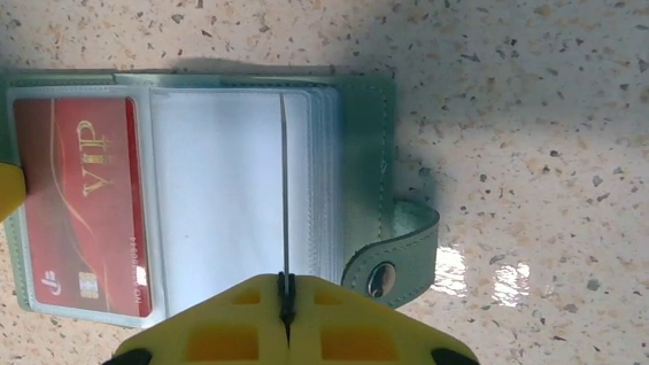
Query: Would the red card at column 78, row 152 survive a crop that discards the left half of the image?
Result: No
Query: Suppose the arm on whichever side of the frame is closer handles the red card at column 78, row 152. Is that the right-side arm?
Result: No
